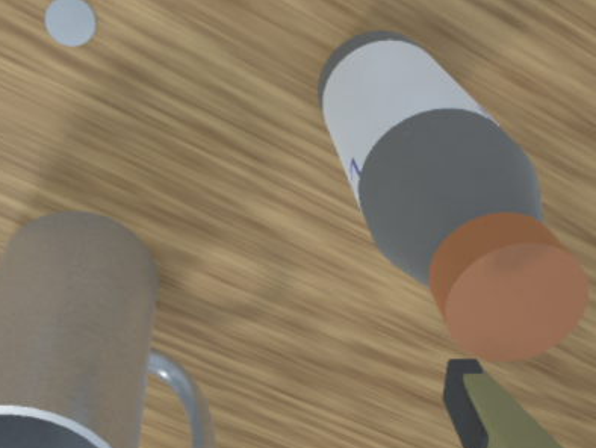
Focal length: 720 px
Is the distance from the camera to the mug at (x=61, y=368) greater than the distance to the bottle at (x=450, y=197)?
yes
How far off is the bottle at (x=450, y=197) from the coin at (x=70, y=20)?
about 15.9cm
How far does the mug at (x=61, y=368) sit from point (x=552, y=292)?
about 13.9cm
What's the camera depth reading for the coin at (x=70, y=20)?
about 25.3cm
